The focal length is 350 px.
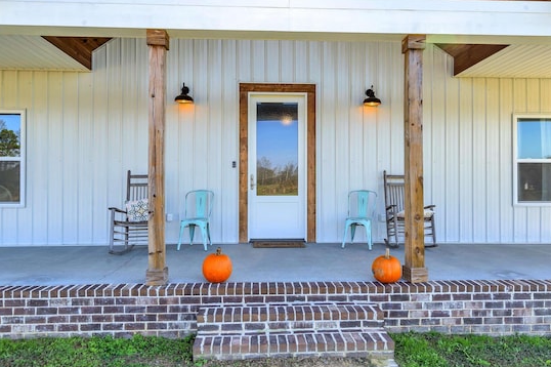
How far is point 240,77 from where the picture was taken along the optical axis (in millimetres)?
4648

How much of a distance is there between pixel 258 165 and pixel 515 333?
3.20 m

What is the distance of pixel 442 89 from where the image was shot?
4795 millimetres

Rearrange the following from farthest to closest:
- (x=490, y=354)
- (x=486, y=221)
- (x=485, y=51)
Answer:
(x=486, y=221) → (x=485, y=51) → (x=490, y=354)

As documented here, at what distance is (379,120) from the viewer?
4.77m

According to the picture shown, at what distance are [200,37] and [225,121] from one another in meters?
1.80

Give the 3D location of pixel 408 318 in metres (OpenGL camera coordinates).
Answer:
(1.04, -1.06, -2.78)

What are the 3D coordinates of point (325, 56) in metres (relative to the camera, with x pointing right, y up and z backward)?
(0.66, 1.69, -4.72)

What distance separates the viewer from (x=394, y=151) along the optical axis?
4.77m

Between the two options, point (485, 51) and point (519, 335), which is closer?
point (519, 335)

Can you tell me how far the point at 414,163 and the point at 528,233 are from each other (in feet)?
10.2

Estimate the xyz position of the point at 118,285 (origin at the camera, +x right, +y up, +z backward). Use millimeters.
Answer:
(-1233, -800, -2780)

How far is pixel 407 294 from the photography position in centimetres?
277

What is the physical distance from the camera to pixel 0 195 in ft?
14.9

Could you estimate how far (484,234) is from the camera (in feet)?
15.7

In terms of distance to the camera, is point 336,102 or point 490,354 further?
point 336,102

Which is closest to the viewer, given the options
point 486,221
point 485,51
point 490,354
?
point 490,354

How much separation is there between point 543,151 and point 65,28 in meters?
5.71

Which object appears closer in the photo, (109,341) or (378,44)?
(109,341)

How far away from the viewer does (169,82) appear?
183 inches

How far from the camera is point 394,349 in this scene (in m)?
2.48

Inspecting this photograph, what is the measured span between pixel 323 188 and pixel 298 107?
44.4 inches

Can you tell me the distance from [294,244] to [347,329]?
190cm
